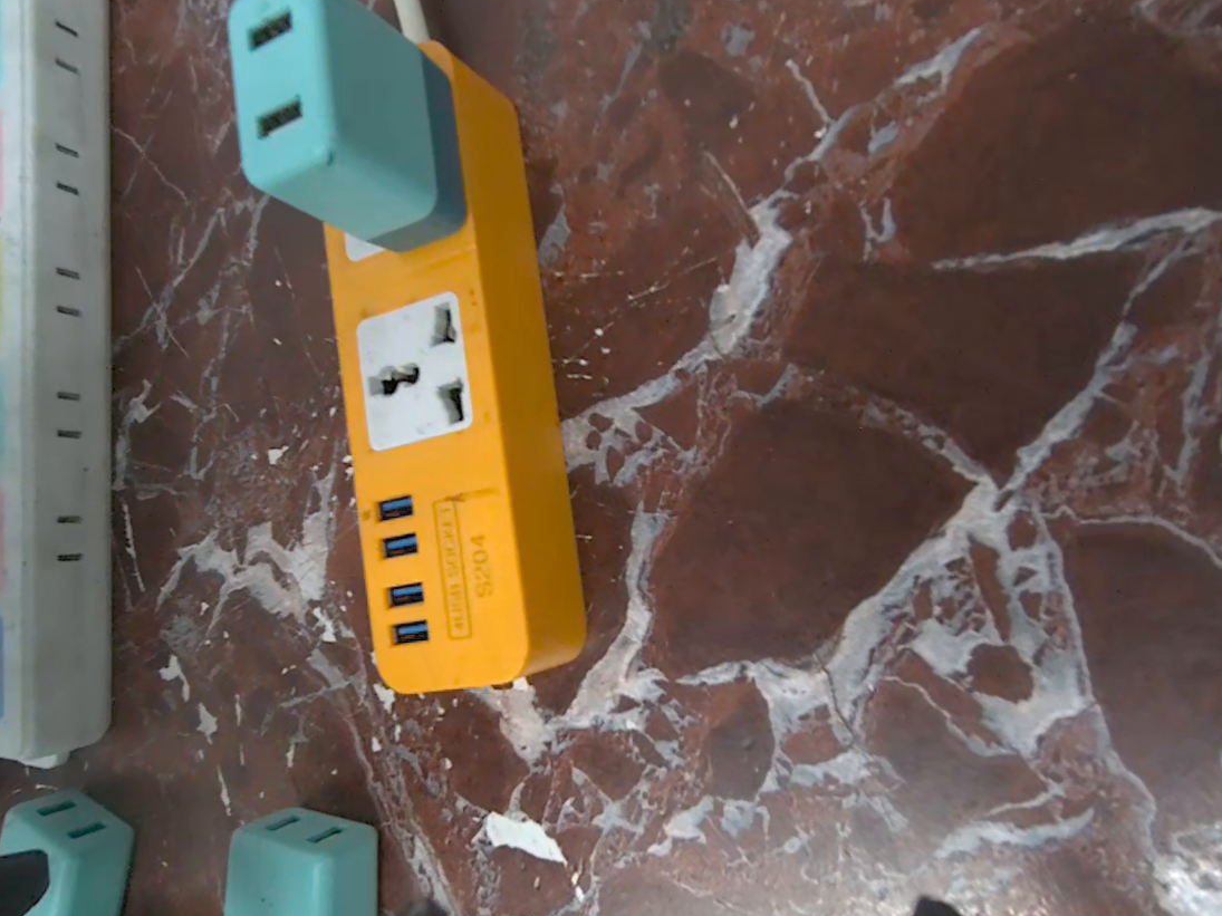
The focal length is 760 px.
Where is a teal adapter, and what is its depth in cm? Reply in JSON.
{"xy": [342, 106], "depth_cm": 15.7}
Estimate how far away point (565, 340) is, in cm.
21.9
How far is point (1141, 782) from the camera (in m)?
0.165
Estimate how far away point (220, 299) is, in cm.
27.1
